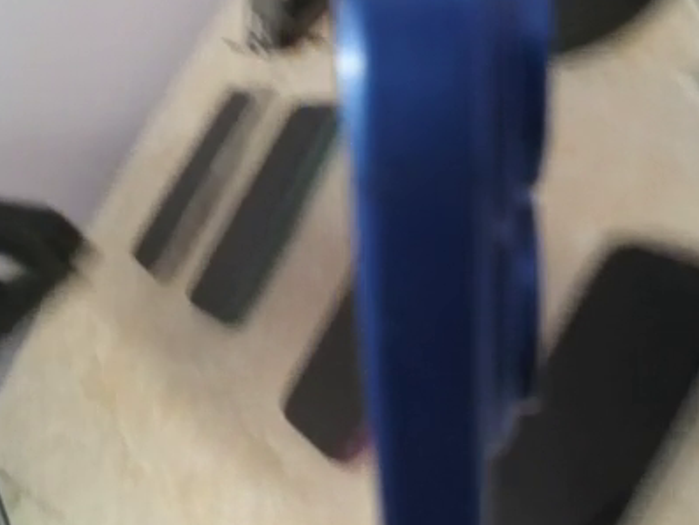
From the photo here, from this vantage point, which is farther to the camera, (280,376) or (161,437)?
(161,437)

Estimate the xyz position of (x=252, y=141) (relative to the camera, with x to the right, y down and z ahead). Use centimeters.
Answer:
(-6.7, -8.2, 61.3)

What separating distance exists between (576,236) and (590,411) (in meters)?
0.081

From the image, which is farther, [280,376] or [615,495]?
[280,376]

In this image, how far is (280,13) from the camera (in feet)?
2.116

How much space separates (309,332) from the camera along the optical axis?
17.86 inches

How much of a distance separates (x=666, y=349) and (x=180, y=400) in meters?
0.325

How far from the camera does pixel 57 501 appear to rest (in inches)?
23.45

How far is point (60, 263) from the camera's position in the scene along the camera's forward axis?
0.611 ft

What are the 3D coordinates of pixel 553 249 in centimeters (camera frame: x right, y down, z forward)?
(8.0, -0.5, 34.8)

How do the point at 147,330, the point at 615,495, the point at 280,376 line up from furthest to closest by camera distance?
the point at 147,330, the point at 280,376, the point at 615,495

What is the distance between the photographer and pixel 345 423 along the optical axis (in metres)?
0.382

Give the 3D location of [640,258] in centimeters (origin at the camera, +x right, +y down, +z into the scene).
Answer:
(10.0, -0.1, 30.0)

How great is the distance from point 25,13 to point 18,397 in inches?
13.41

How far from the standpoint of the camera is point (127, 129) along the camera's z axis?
2.794 feet

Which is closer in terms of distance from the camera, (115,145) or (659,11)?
(659,11)

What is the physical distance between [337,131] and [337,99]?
0.035 meters

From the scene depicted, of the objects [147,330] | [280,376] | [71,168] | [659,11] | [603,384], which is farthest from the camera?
[71,168]

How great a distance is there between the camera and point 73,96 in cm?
81.9

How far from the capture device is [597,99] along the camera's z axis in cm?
36.9

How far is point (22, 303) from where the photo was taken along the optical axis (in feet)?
0.667

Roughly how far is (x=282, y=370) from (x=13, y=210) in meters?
0.283

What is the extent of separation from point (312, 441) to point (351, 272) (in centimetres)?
9.3
